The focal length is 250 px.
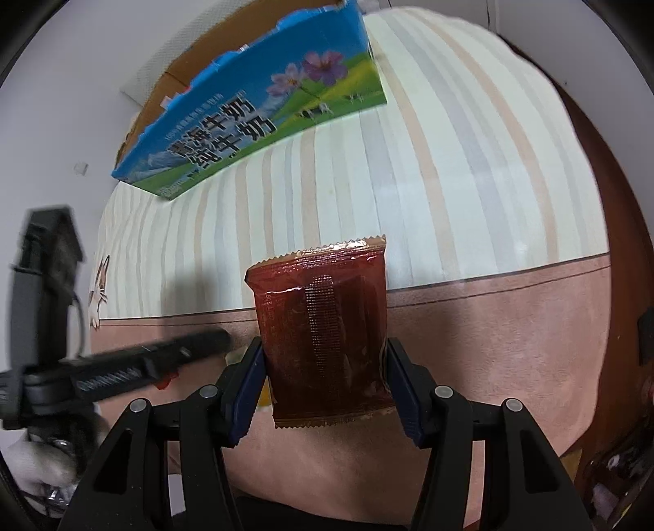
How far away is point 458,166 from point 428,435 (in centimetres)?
18.8

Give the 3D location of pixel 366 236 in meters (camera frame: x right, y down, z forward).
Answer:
(0.030, -0.031, 0.189)

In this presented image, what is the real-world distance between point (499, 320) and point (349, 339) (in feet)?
0.40

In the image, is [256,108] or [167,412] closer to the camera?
[167,412]

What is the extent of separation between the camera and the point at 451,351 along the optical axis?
158 mm

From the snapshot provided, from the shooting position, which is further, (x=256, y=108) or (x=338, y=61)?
(x=256, y=108)

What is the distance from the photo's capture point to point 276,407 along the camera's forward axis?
0.11 m

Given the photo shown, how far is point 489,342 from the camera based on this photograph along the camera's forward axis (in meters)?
0.15

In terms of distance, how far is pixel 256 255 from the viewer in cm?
22.9

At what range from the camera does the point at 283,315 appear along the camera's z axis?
0.11 meters

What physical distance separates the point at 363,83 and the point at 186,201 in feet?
0.86

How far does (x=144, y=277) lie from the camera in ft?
1.03

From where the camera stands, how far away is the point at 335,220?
20.1cm

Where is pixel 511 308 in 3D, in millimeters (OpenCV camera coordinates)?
(134, 23, 146)

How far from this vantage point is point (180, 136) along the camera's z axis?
0.642 feet

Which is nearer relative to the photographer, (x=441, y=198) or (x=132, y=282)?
(x=441, y=198)

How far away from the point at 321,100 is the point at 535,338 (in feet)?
0.87

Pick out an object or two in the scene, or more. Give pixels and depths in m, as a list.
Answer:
- dark red snack packet [322, 326]: 0.104 m
- cream striped cloth [449, 184]: 0.168 m
